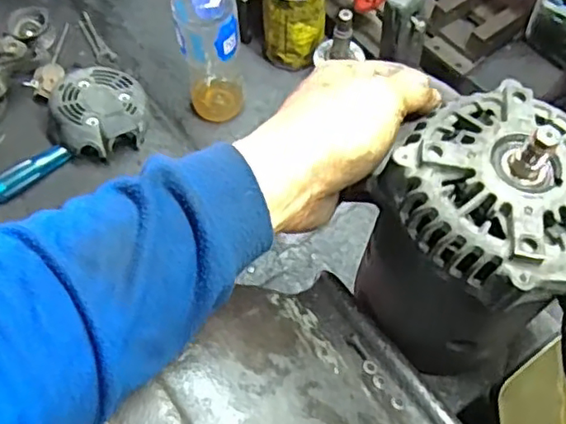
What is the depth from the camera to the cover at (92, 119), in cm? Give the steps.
Edges: (48, 113), (148, 113)
True span across the line of sight ~ 11.5 cm
Span in the image = 148 - 48 = 100 px
Focal length ~ 620 px
Depth = focal length * true span / span in the image = 620 * 11.5 / 100 = 71.3 cm
